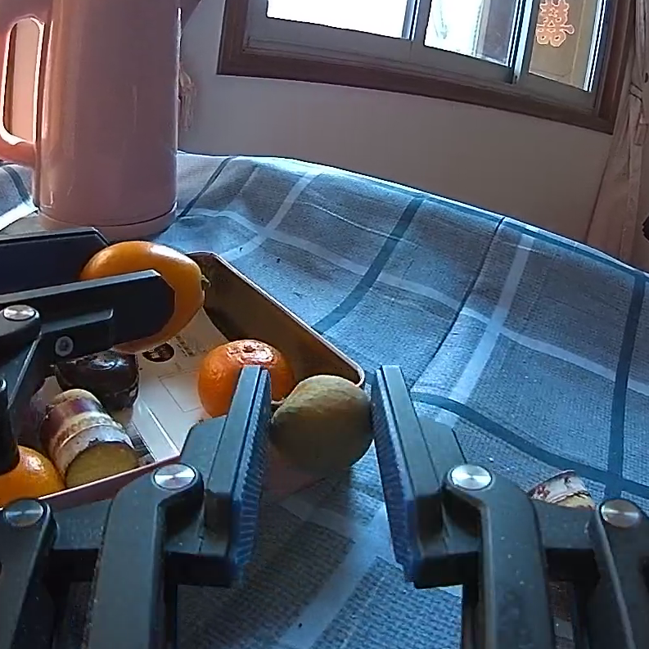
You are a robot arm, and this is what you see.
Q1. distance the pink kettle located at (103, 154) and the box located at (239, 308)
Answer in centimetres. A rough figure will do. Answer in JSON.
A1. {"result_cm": 20}

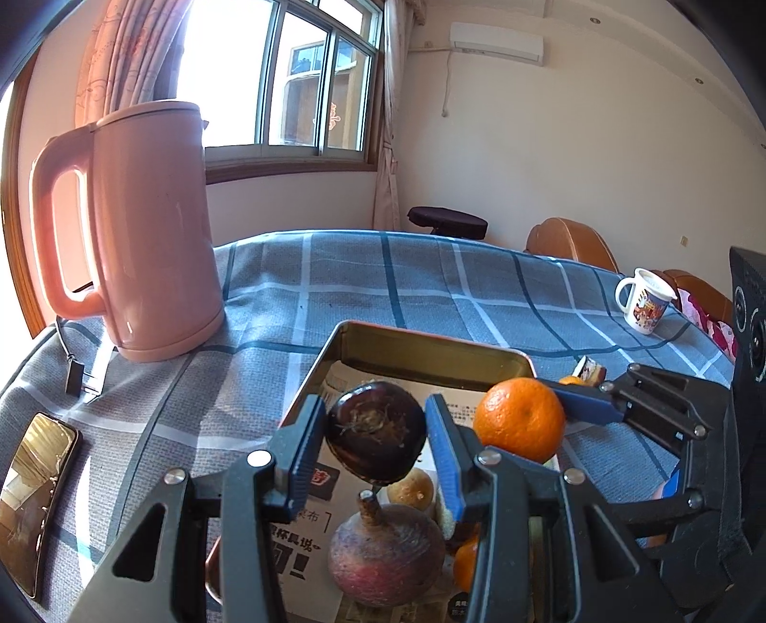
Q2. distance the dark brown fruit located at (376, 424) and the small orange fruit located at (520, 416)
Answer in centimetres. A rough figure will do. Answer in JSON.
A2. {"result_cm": 6}

